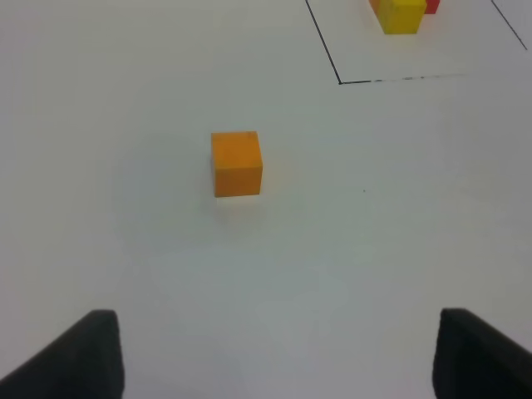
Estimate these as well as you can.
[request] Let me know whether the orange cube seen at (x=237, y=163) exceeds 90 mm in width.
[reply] no
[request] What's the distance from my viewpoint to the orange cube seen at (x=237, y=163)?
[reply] roughly 40.9 cm
